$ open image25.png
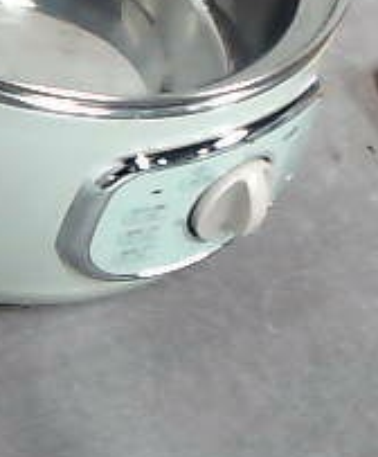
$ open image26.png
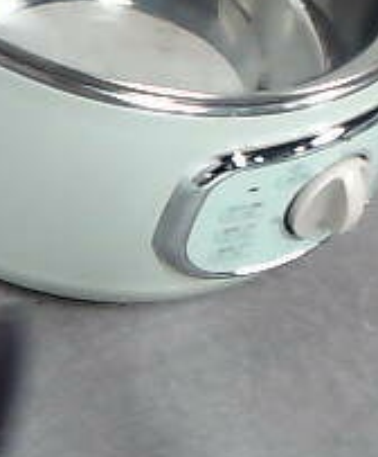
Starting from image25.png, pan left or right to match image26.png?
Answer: left
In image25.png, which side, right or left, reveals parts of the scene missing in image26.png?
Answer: right
